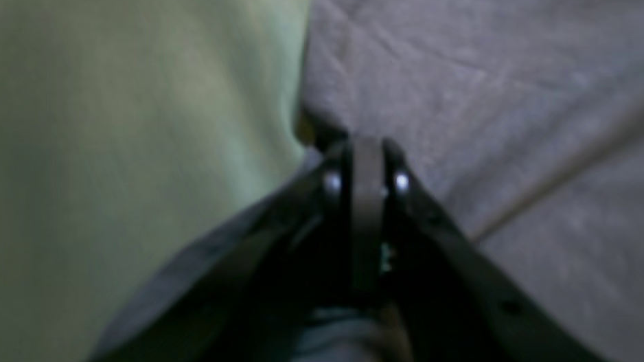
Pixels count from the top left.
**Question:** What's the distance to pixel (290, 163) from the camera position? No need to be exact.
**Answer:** That's 12 cm.

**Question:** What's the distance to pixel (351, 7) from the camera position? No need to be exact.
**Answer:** The depth is 14 cm.

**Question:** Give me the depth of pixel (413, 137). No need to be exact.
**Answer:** Estimated at 12 cm.

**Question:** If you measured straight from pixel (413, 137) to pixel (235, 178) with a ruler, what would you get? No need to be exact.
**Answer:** That's roughly 6 cm.

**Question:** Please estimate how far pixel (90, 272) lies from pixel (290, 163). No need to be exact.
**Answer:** I'd say 7 cm.

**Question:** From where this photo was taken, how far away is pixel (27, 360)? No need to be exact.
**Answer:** Looks like 12 cm.

